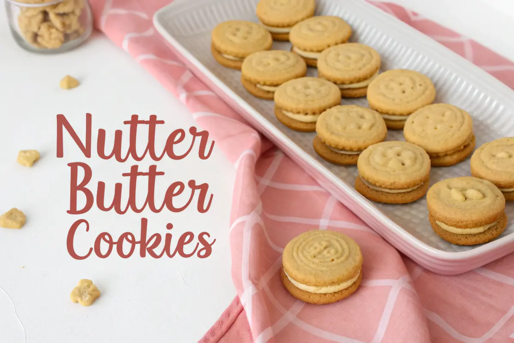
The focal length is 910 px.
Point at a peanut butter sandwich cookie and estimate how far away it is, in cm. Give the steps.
Position in the image: (321, 267)
Edge pixels: (282, 270), (362, 263)
Apparent size = √((362 - 282)² + (270 - 263)²) = 80 px
Physical size ≈ 5.3 cm
Depth = focal length · physical size / apparent size = 910 · 5.3 / 80 = 60.3 cm
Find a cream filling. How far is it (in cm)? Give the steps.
Position in the image: (323, 287)
Edge pixels: (291, 283), (356, 280)
Apparent size = √((356 - 291)² + (283 - 280)²) = 65 px
Physical size ≈ 4.3 cm
Depth = focal length · physical size / apparent size = 910 · 4.3 / 65 = 60.2 cm
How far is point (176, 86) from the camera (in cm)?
78.8
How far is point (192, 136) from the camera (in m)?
0.751
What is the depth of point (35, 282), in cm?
62.3
